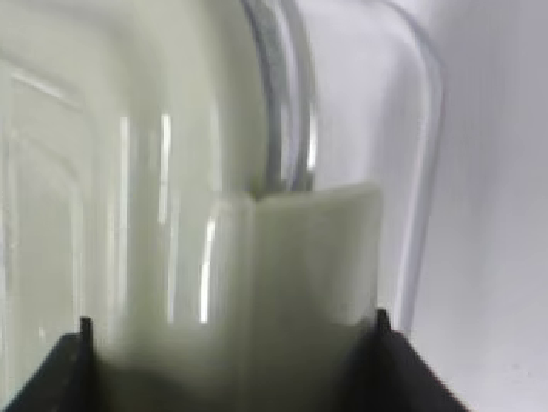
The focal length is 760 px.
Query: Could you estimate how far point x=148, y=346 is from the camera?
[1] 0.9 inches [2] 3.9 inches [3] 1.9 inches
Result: 2
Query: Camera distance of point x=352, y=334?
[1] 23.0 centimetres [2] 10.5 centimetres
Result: 2
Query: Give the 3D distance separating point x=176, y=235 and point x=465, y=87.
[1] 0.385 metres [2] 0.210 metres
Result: 2
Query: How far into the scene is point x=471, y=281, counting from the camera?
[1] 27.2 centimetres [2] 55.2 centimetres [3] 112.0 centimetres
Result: 1
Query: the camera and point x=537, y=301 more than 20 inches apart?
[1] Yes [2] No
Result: 2
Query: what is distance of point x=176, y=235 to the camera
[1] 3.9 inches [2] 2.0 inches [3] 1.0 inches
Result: 1
